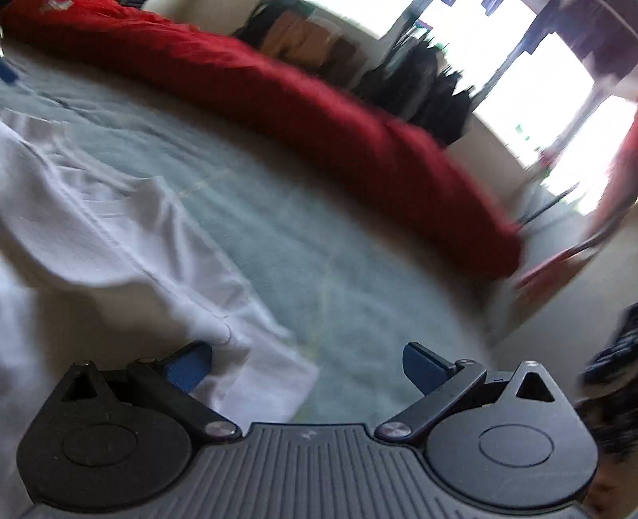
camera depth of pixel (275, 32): 120 centimeters
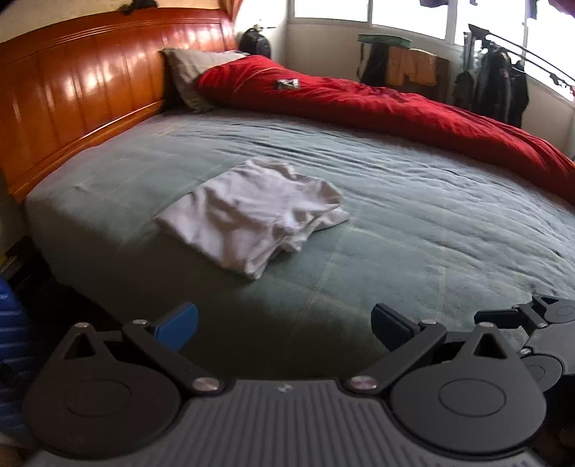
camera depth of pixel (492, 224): 42 centimeters
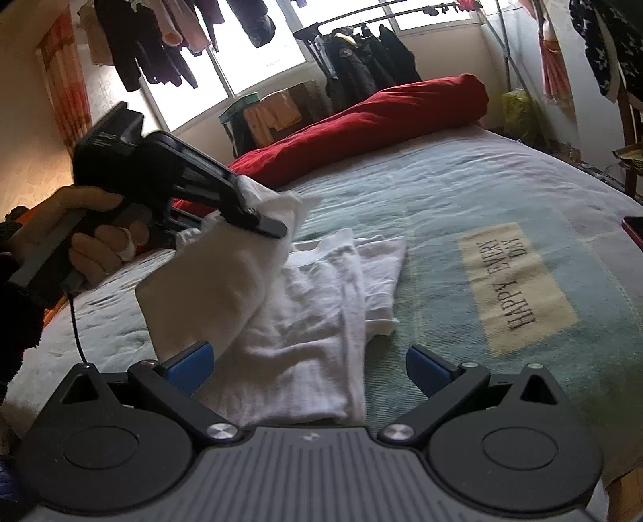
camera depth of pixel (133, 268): 87 centimeters
